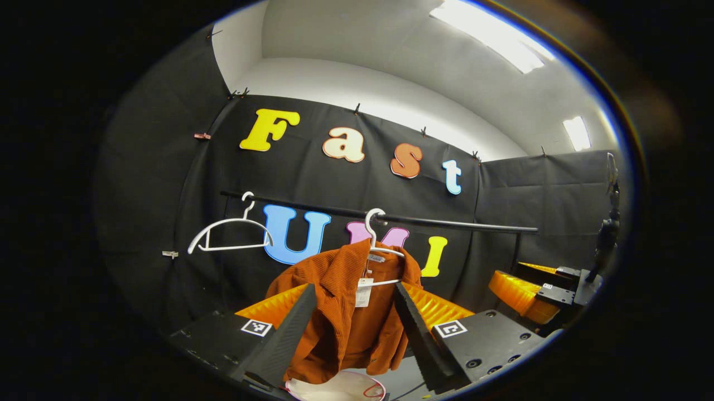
**Question:** how far away is the spot at pixel column 355, row 314 from the camera in this shot
In cm, please.
**Answer:** Around 34.4 cm.

**Question:** Depth-wise, how much farther is the spot at pixel column 420, row 111 than the spot at pixel column 444, row 236? In cm, please.
**Answer:** Depth difference is 66.0 cm.

**Question:** Is the gap between the camera and the spot at pixel column 349, row 184 smaller than 160 cm? Write 1 for yes and 0 for no.
**Answer:** 1

**Question:** Does the spot at pixel column 440, row 153 lie beyond 40 cm of the camera? Write 1 for yes and 0 for no.
**Answer:** 1

